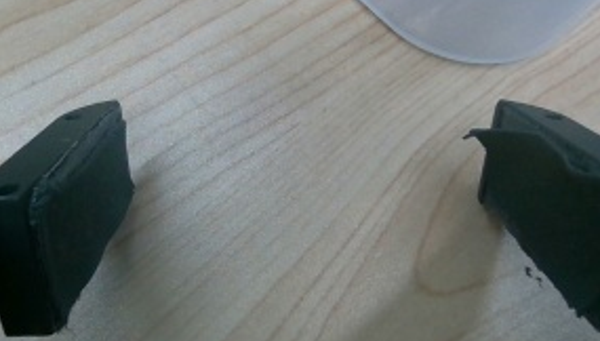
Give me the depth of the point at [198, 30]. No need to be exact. Approx. 12 centimeters
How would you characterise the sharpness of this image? Somewhat soft and slightly grainy
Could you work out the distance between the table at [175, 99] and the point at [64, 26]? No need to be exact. Approx. 4 centimeters
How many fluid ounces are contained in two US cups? 16 US fluid ounces
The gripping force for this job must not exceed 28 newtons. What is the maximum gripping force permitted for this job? The maximum permitted gripping force is 28 newtons.
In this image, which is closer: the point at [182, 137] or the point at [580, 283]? The point at [580, 283]
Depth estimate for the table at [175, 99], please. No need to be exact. Approx. 11 centimeters
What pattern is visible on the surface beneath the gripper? Curving wood grain lines
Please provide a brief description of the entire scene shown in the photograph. Two dark gripper fingers extend into view from the left and right sides, above a pale wooden surface. A translucent, greyish item with a rounded edge is partly visible at the top right. Nothing is held between the fingers.
